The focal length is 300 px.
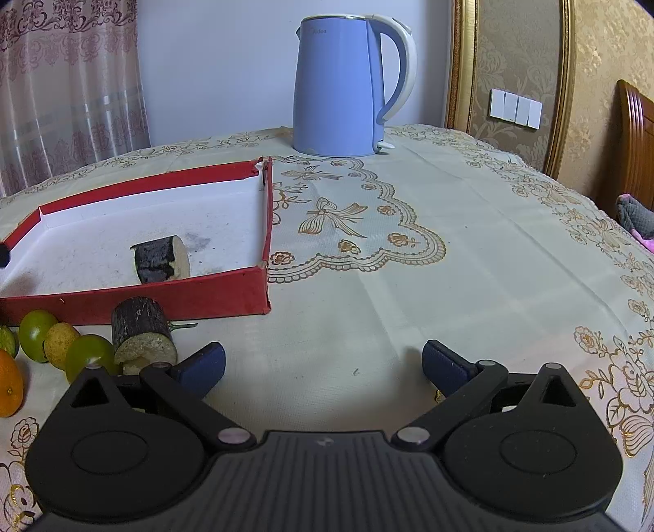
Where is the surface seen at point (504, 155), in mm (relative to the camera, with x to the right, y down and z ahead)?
(377, -244, 528)

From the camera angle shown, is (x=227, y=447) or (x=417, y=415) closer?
(x=227, y=447)

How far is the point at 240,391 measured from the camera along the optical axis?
0.14m

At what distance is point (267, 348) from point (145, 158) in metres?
0.52

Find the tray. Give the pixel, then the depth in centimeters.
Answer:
[88, 306], 14.9 centimeters

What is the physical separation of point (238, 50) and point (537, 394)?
122.3 centimetres

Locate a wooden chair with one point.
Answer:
[636,135]

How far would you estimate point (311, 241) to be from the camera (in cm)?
24.6

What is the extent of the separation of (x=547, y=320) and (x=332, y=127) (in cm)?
38.1

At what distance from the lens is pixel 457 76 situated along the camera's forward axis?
2.244 ft

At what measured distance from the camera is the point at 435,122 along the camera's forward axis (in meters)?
0.87

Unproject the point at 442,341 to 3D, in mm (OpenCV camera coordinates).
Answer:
(68, 40, 164)

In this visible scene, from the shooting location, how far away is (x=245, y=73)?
92.4 centimetres

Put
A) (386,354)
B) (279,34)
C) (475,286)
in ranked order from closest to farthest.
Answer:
(386,354), (475,286), (279,34)

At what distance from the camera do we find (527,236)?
265mm

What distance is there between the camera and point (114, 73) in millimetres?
849

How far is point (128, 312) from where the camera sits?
13.7 centimetres

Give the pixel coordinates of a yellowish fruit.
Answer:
(59,343)

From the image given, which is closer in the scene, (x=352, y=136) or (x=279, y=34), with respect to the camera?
(x=352, y=136)

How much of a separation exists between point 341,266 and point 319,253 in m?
0.02

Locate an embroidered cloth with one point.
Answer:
(450, 262)
